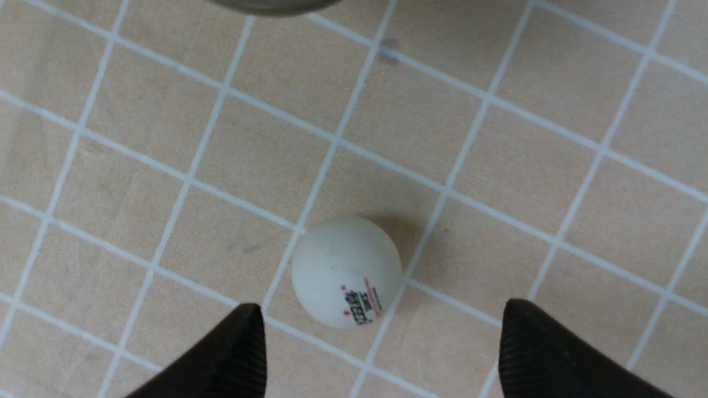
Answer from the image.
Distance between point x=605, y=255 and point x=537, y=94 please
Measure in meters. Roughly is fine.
0.07 meters
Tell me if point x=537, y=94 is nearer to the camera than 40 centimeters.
yes
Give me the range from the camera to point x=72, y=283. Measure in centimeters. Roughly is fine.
21 centimeters
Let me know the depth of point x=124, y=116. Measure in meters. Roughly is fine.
0.20 meters
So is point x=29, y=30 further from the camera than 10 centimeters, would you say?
yes
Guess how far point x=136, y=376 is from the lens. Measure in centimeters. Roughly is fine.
21 centimeters
